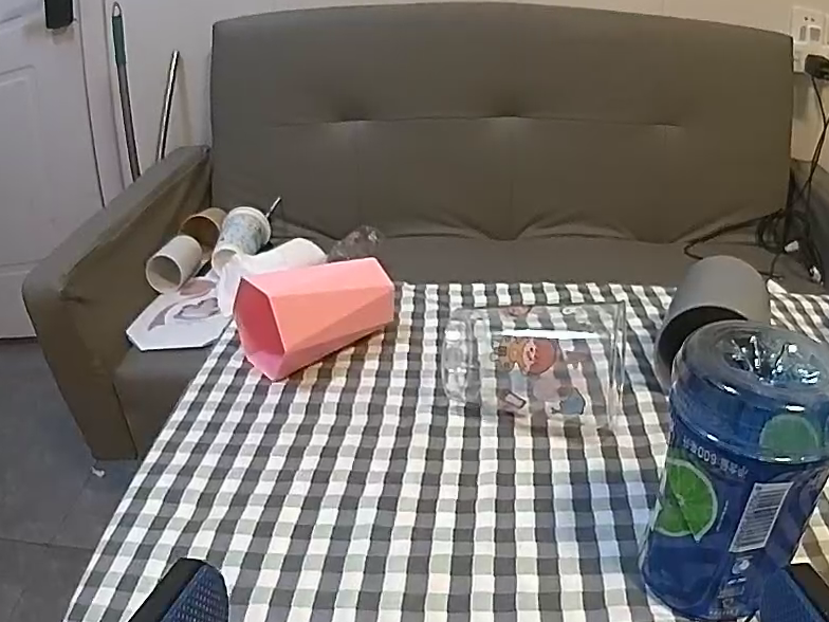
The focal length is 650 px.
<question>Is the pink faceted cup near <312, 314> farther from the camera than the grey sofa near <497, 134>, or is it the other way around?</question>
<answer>the grey sofa</answer>
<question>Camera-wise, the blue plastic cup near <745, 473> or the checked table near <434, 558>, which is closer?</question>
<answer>the blue plastic cup</answer>
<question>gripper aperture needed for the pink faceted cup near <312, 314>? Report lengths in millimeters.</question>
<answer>59 millimeters</answer>
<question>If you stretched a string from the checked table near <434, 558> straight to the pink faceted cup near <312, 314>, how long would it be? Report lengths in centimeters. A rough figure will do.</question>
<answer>18 centimeters</answer>
